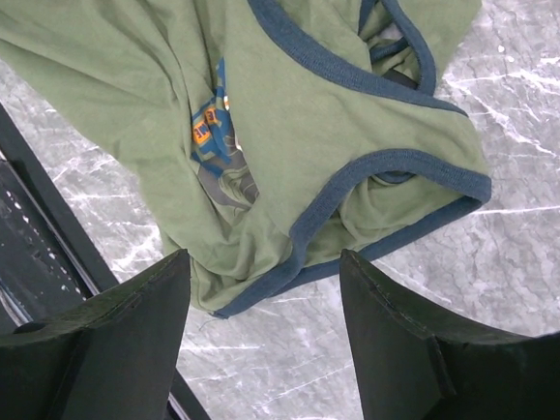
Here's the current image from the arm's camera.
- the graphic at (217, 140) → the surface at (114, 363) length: 21.6 cm.
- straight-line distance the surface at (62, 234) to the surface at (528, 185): 39.7 cm.
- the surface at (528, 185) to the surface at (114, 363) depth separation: 22.4 cm.
